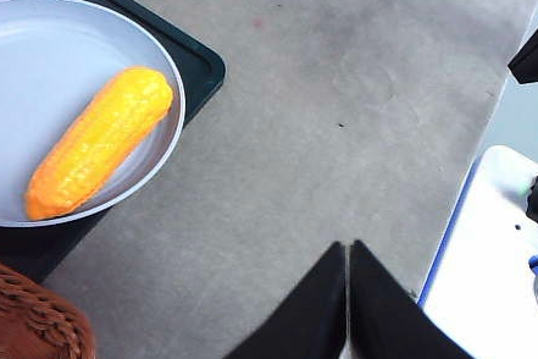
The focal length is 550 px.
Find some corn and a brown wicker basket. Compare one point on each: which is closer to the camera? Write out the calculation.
Corn: pixel (134, 98), depth ≈ 41.7 cm
Brown wicker basket: pixel (20, 342), depth ≈ 32.2 cm
Depths: 32.2 < 41.7
Closer: brown wicker basket
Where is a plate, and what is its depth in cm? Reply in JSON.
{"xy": [31, 58], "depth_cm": 45.6}
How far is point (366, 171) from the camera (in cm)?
50.4
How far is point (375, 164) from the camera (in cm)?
51.1
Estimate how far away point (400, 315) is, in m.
0.087
